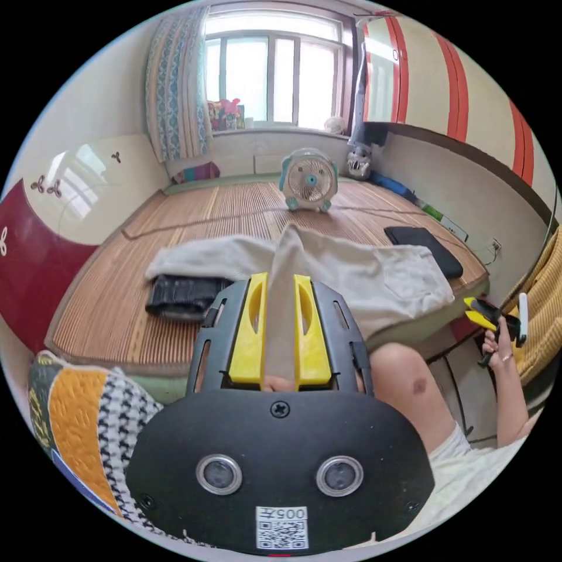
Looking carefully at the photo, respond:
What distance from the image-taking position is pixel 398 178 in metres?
1.371

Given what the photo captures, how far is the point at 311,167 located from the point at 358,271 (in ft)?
2.037

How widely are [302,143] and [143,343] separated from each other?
207.2 cm

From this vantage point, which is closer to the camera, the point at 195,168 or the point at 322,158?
the point at 322,158

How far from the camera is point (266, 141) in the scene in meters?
1.313

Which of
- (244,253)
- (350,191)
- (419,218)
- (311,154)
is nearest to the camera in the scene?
(244,253)

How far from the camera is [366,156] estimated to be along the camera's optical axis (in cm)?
141.3

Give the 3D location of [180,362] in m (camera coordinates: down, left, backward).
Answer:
(0.184, 0.244, -0.322)

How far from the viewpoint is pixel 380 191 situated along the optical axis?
1.318 m

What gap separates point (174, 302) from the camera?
1.195 ft

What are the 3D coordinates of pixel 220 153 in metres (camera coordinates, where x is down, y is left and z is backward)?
(-1.337, 0.627, -1.283)

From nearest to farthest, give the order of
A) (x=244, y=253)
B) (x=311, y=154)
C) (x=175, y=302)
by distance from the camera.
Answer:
(x=175, y=302) → (x=244, y=253) → (x=311, y=154)

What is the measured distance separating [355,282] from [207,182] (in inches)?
64.60

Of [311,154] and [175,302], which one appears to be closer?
[175,302]

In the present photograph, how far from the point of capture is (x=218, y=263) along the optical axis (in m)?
0.446

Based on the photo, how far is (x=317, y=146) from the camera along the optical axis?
1.424m

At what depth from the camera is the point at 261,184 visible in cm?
123.7

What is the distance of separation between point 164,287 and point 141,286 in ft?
0.640

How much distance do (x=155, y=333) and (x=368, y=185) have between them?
6.739 ft

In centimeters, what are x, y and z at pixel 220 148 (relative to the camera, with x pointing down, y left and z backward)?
(-137.3, 62.2, -124.8)

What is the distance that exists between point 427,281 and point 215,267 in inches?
27.61

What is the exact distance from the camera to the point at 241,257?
0.480 m

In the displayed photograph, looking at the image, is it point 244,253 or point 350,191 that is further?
point 350,191
